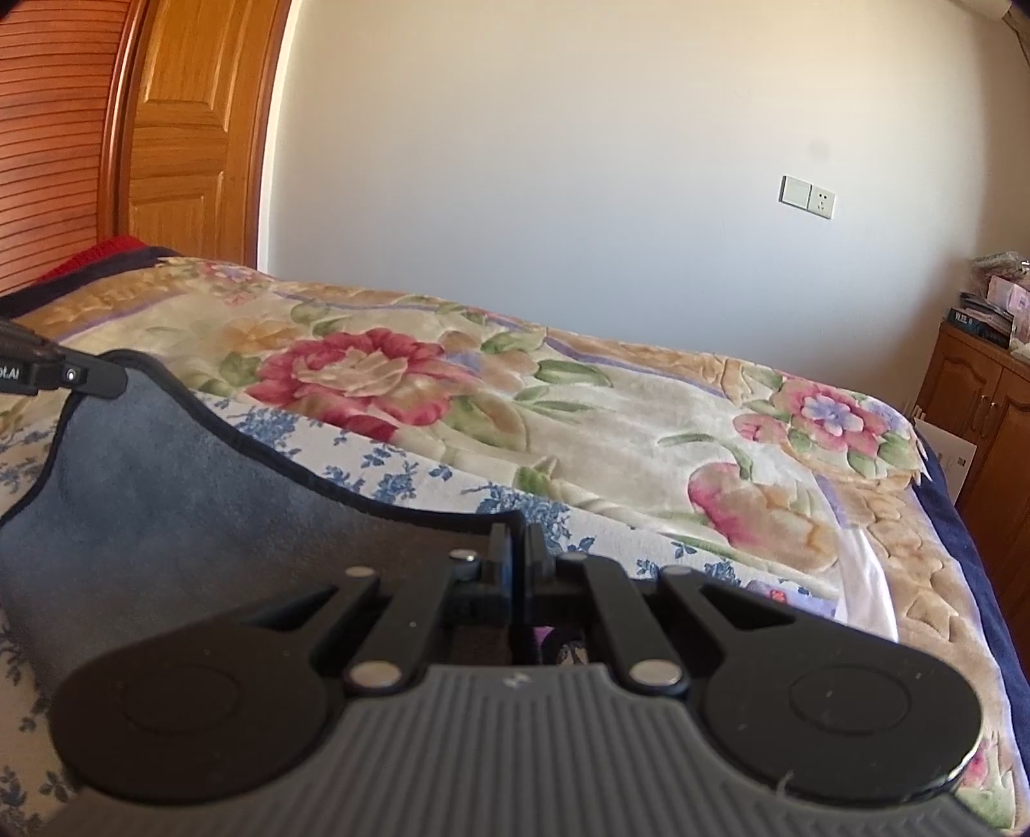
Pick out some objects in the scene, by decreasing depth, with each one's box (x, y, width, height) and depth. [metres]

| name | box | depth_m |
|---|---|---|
| white wall socket | [780, 176, 56, 43] | 1.083 |
| floral blanket | [21, 258, 1009, 571] | 0.446 |

